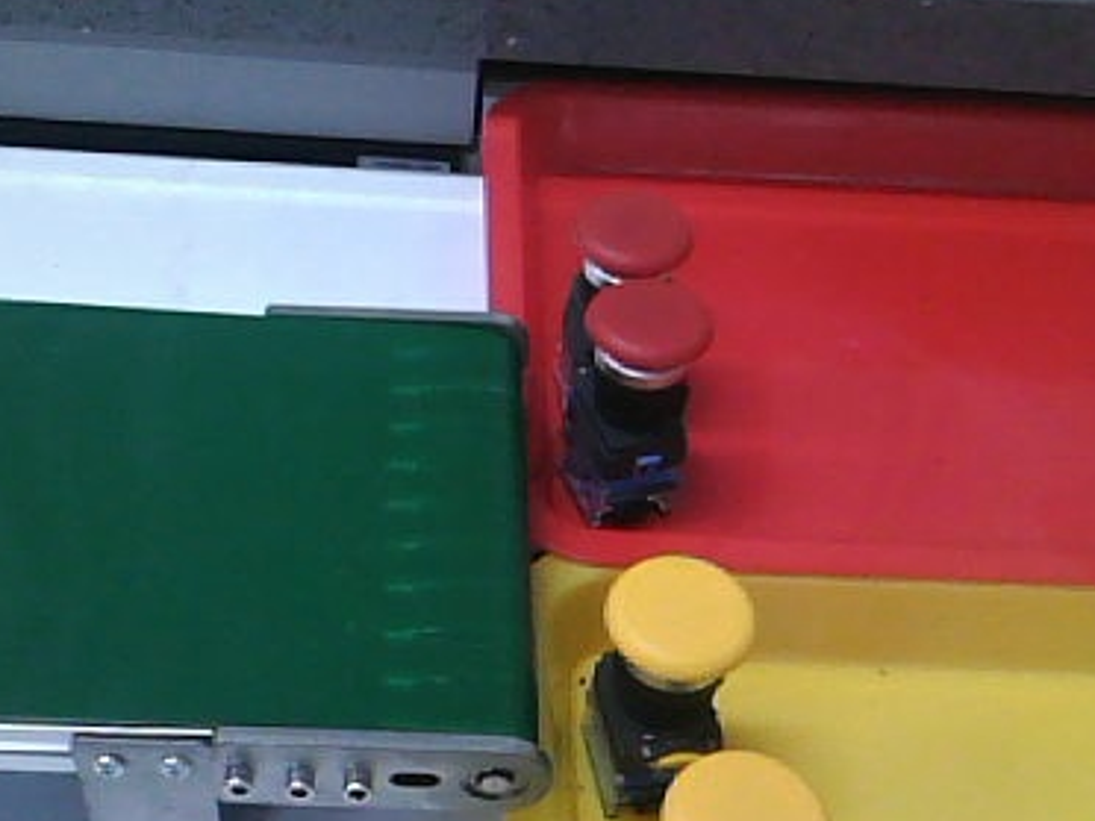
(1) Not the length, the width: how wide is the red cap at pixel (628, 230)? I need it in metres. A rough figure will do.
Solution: around 0.04 m
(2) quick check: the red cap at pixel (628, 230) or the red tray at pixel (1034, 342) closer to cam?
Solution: the red cap
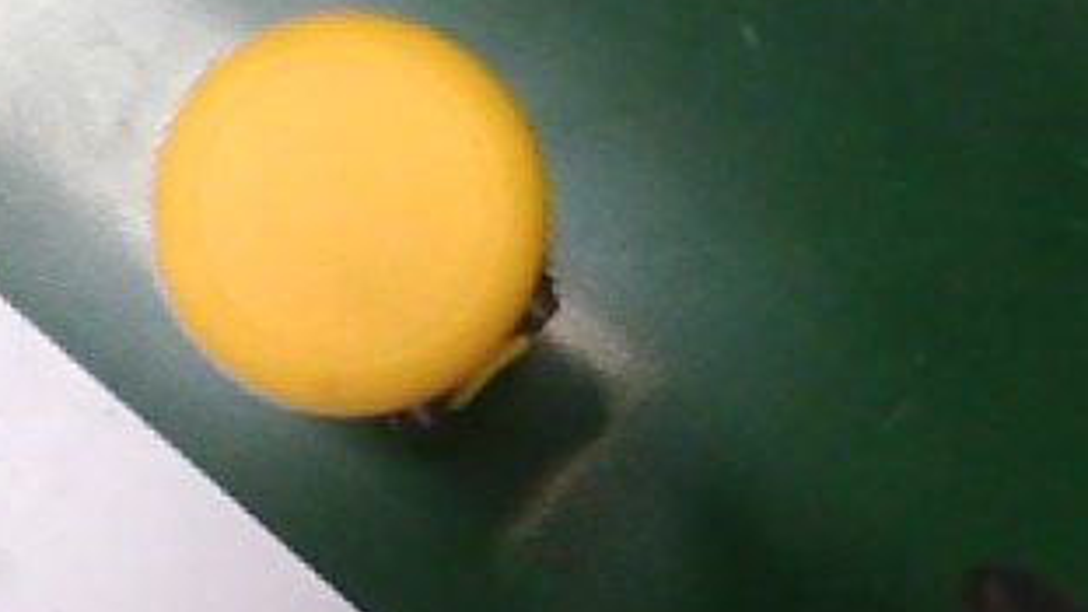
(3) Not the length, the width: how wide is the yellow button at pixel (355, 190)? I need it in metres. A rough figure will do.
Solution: around 0.03 m
